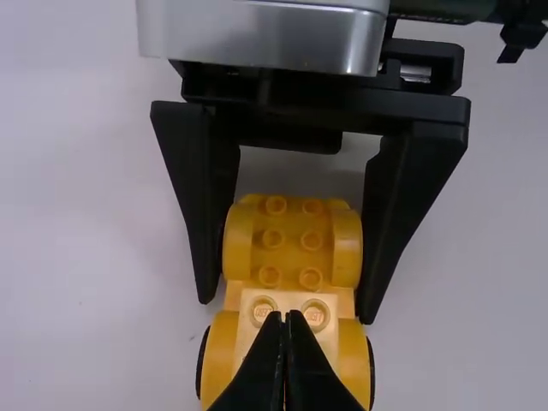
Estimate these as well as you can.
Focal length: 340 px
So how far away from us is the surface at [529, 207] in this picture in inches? around 6.9 in
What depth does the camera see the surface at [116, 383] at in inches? around 5.2 in
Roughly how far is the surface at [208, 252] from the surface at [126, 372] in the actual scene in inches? around 2.4 in
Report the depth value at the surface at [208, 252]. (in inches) around 5.0 in
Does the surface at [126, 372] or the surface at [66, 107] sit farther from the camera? the surface at [66, 107]
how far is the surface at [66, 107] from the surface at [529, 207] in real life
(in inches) around 10.8 in
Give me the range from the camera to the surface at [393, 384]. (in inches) around 5.3 in
